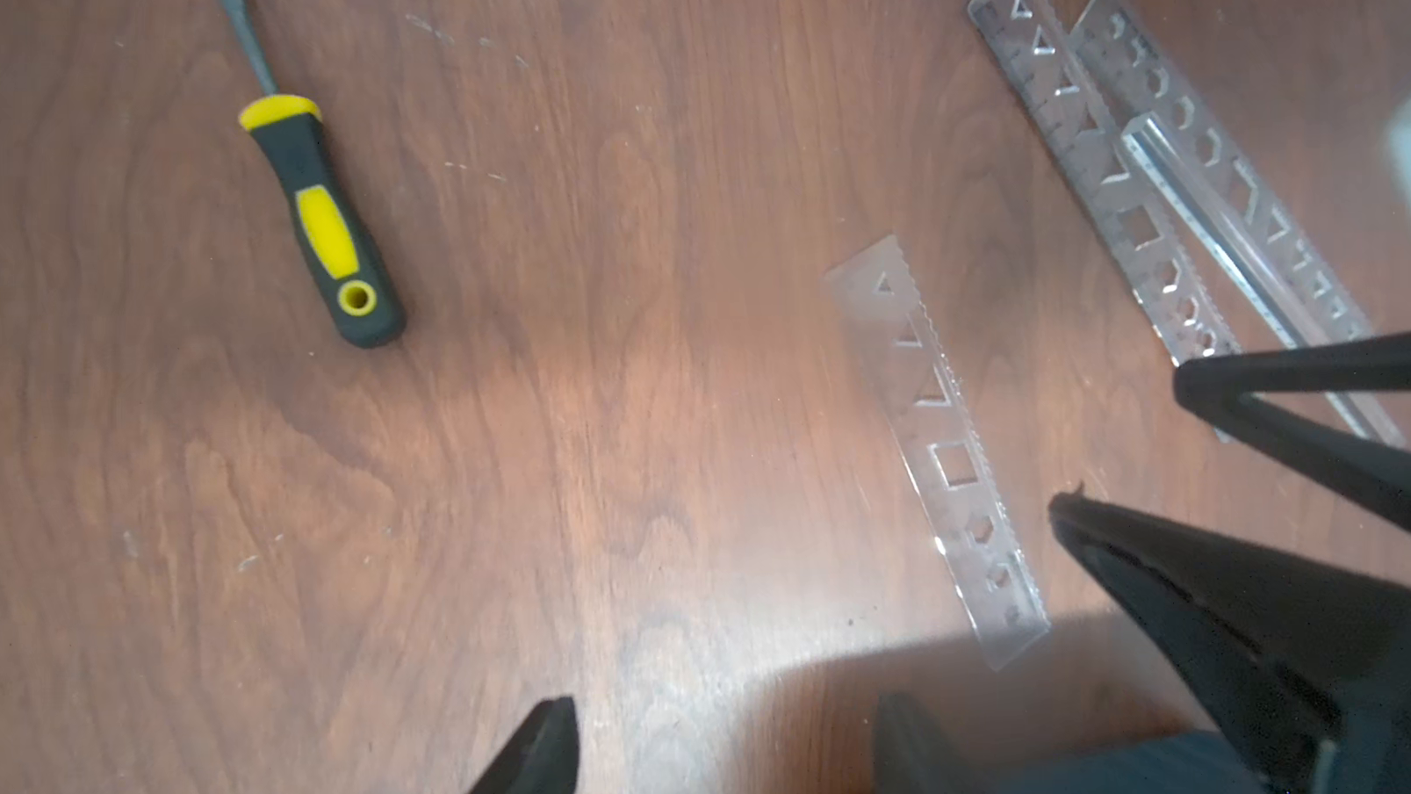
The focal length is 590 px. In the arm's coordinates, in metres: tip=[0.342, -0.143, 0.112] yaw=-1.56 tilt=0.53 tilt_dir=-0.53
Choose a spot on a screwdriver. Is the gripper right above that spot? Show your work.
Screwdriver: pixel (322, 223)
Spot straight below the gripper: (643, 530)
Offset right in the image ≈ -0.084 m
Offset up in the image ≈ 0.086 m
Image right, in the arm's axes = (cos(yaw), sin(yaw)) = (cos(-1.56), sin(-1.56)) = (0.011, -1.000)
Image up, in the arm's axes = (-sin(yaw), cos(yaw)) = (1.000, 0.011)
Move = offset right × image right + offset up × image up = -0.084 × (0.011, -1.000) + 0.086 × (1.000, 0.011) = (0.085, 0.085) m
Goal = tip + move = (0.342, -0.143) + (0.085, 0.085) = (0.427, -0.058) m
Length of the move = √(0.085² + 0.085²) = 0.120 m
Lined up (within 0.02 m)? 0.120 ≥ 0.02, so no
